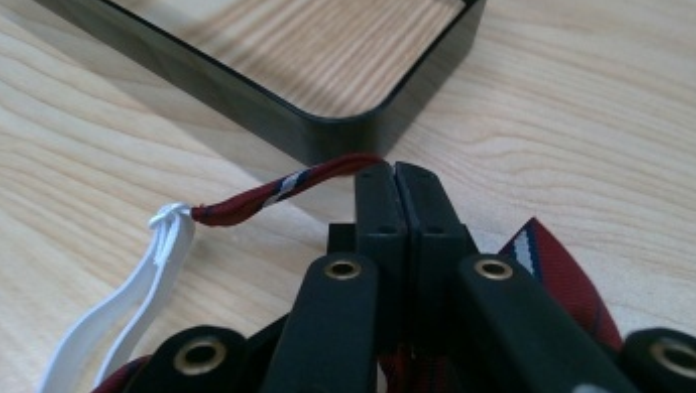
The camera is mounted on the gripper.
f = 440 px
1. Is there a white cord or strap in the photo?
Yes, there is a looped white strap on the left side.
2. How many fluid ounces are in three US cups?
There are 24 US fluid ounces in three US cups.
3. i need the depth for point 592,190
~14.1 cm
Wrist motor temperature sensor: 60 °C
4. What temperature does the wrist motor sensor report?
60 °C
5. Is point 313,117 nearer to the point the photo was taken from than point 341,333?
no
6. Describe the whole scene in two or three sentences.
A black gripper with brass-coloured rings at its joints reaches over a pale wood-grain surface, with dark red fabric around its jaws. The fabric has light and dark stripes, and a white strap is attached to its end on the left. Beyond the jaws sits a dark-rimmed, box-like object with rounded corners.
7. What's farther from the viewpoint: the cloth seen at 277,188 or point 319,17?
point 319,17
8. Say the depth of point 440,254.
~7.8 cm
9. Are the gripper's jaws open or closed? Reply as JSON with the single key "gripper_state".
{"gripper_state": "closed"}
